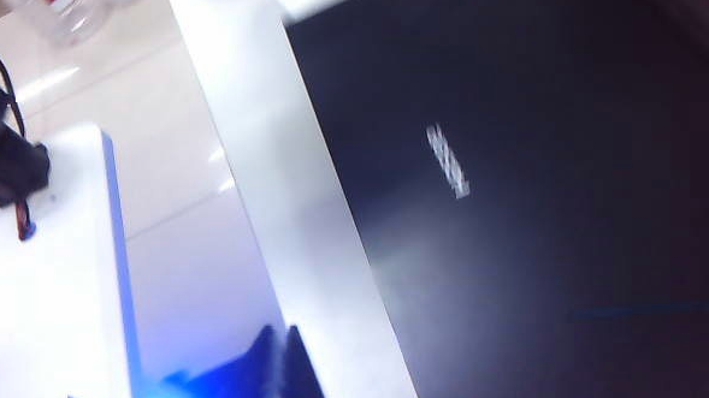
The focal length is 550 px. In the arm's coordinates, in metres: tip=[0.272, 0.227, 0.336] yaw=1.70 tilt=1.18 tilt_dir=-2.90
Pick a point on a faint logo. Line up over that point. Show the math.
Faint logo: at (447, 160)
Where the gripper would land: below the picture
Error right in the picture ~ 0.026 m
Error up in the picture ~ 0.160 m
Picture right, in the arm's axes = (cos(yaw), sin(yaw)) = (cos(1.70), sin(1.70)) = (-0.129, 0.992)
Picture up, in the arm's axes = (-sin(yaw), cos(yaw)) = (-0.992, -0.129)
Move = error right * picture right + error up * picture up = 0.026 * (-0.129, 0.992) + 0.160 * (-0.992, -0.129) = (-0.162, 0.005) m
New position = tip + move = (0.272, 0.227) + (-0.162, 0.005) = (0.110, 0.232) m
Distance to move = sqrt((-0.162)**2 + 0.005**2) = 0.162 m
Lined up before the move (within 0.02 m)? 0.162 >= 0.02, so no
